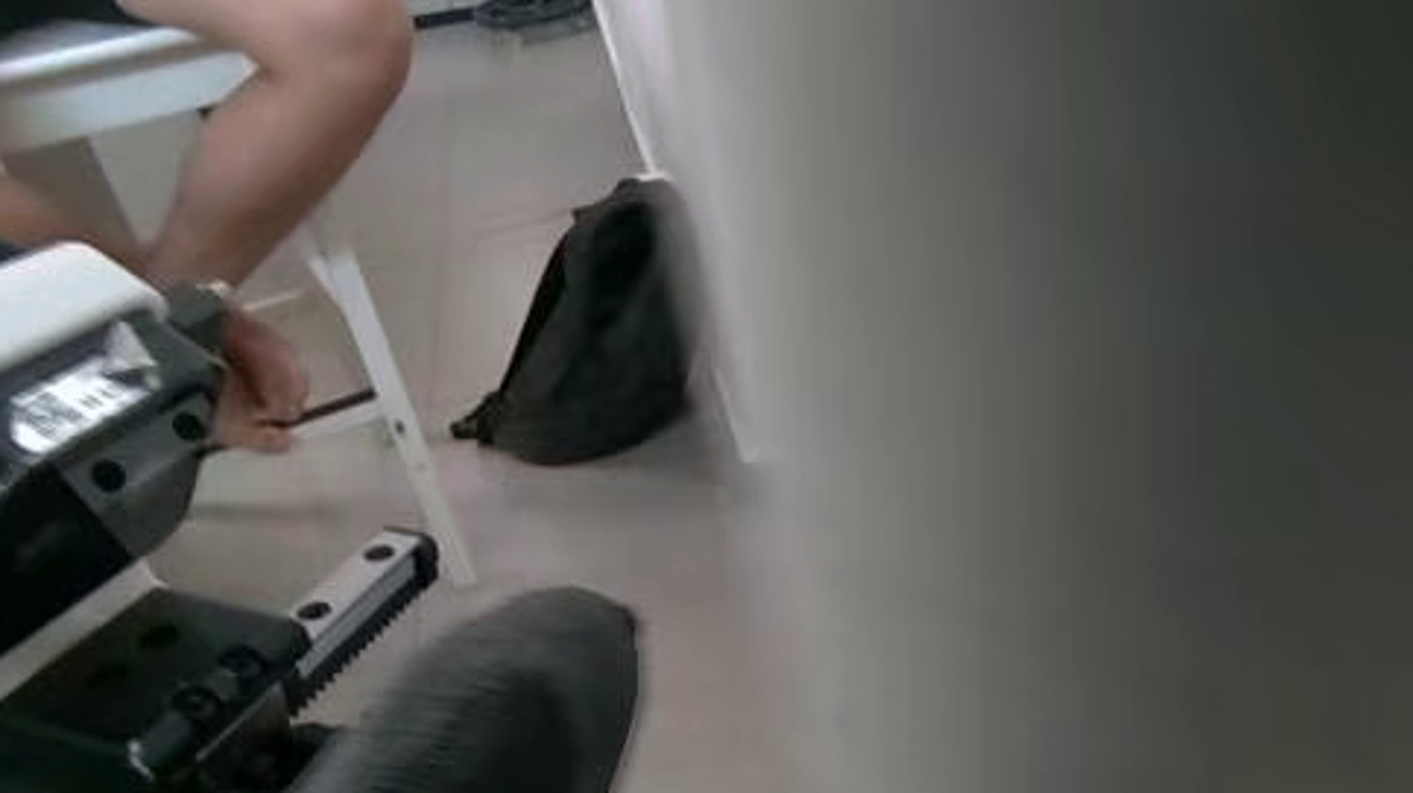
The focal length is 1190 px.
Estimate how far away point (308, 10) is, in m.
0.905
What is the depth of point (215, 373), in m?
0.193
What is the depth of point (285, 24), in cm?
90.3
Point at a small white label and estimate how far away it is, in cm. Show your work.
Location: (80, 399)
Edge pixels: (13, 434), (125, 378)
Size in the image = √((125 - 13)² + (434 - 378)²) = 125 px
True size ≈ 1.7 cm
Distance = focal length × true size / size in the image = 1190 × 1.7 / 125 = 16.2 cm
